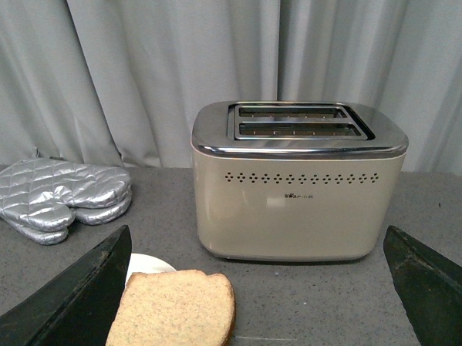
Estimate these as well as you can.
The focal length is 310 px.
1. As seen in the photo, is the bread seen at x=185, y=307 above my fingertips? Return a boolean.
False.
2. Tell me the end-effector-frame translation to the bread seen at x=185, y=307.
Left 5.3 centimetres; down 23.3 centimetres; forward 13.5 centimetres.
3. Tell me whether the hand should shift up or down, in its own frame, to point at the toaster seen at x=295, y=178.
Down.
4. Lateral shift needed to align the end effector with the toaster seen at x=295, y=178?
Right 6.7 centimetres.
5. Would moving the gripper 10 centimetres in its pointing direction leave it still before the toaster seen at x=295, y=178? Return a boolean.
True
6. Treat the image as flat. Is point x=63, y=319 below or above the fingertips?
Below.
